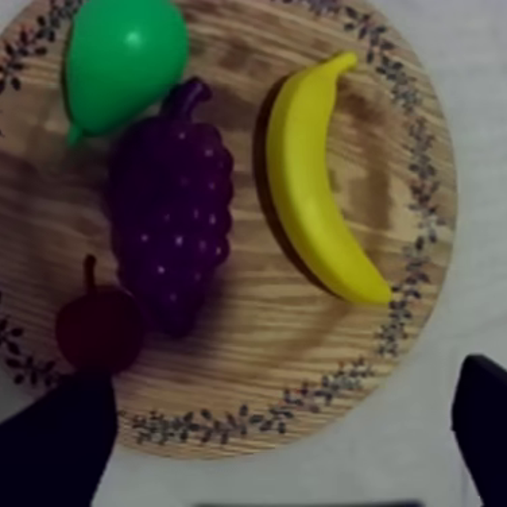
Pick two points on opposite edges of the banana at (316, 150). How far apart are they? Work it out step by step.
Physical span ~ 13.3 cm
Opposite edges: (305, 69), (338, 294)
Span in pixels = sqrt((338 - 305)**2 + (294 - 69)**2) = 227 px
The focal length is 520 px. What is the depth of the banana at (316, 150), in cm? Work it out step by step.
Depth = focal length * physical span / span in pixels = 520 * 13.3 / 227 = 30.5 cm
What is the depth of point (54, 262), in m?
0.29
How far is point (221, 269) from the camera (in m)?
0.31
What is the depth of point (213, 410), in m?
0.31
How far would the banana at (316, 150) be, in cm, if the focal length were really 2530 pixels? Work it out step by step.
Depth = focal length * physical span / span in pixels = 2530 * 13.3 / 227 = 148.2 cm
